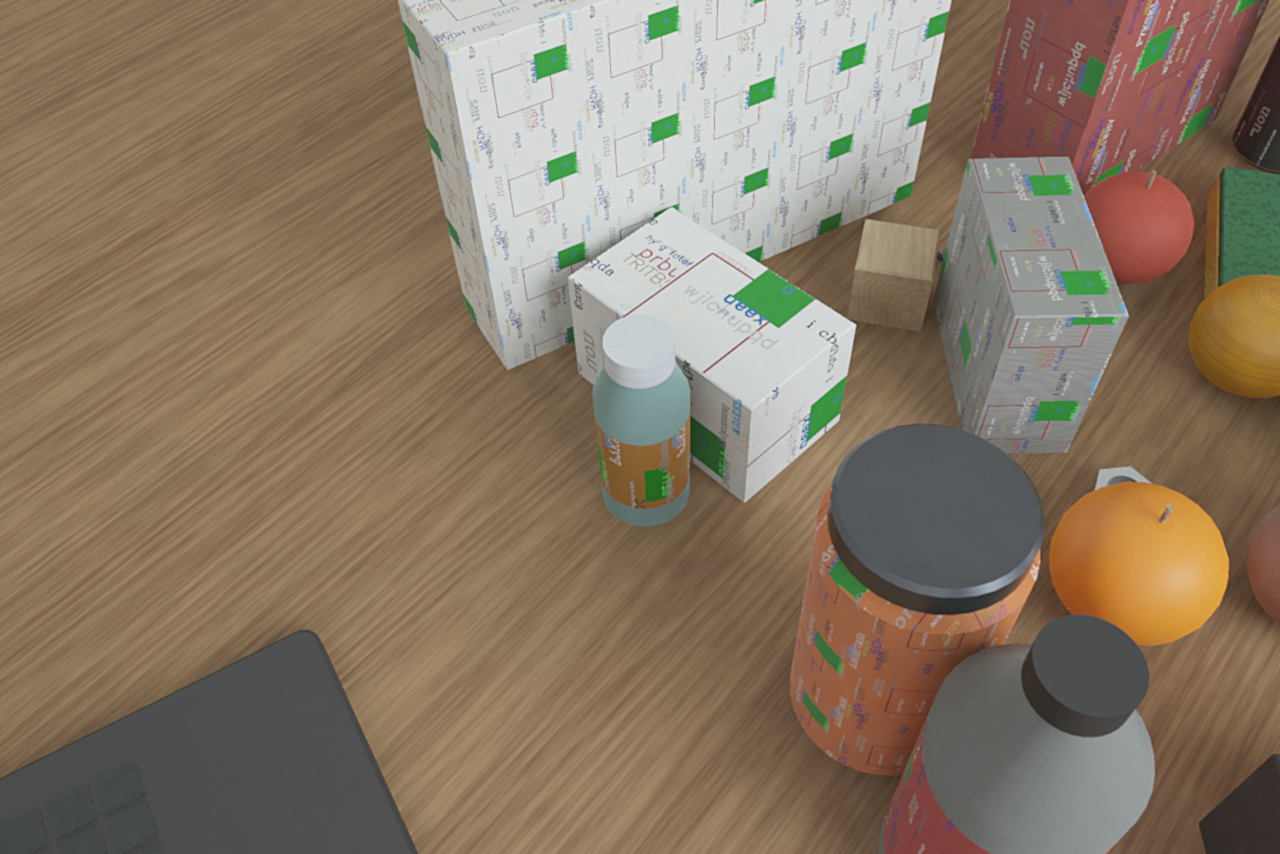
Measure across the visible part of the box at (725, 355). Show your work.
True size ≈ 14.1 cm
Opposite edges: (599, 257), (824, 432)
Size in the image = sqrt((824 - 599)^2 + (432 - 257)^2) = 285 px
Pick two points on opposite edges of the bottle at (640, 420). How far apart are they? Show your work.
True size ≈ 4.1 cm
Opposite edges: (595, 420), (689, 420)
Size in the image = 689 - 595 = 94 px
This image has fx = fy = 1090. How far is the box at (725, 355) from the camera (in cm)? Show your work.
Distance from the camera = focal length * true size / size in the image = 1090 * 14.1 / 285 = 53.9 cm
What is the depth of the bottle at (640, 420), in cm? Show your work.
Distance from the camera = focal length * true size / size in the image = 1090 * 4.1 / 94 = 47.5 cm
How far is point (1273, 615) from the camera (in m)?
0.462
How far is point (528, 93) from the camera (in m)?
0.472
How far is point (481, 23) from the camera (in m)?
0.452
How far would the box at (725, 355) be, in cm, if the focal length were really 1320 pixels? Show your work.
Distance from the camera = focal length * true size / size in the image = 1320 * 14.1 / 285 = 65.3 cm
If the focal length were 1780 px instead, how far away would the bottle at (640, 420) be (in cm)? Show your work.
Distance from the camera = focal length * true size / size in the image = 1780 * 4.1 / 94 = 77.6 cm
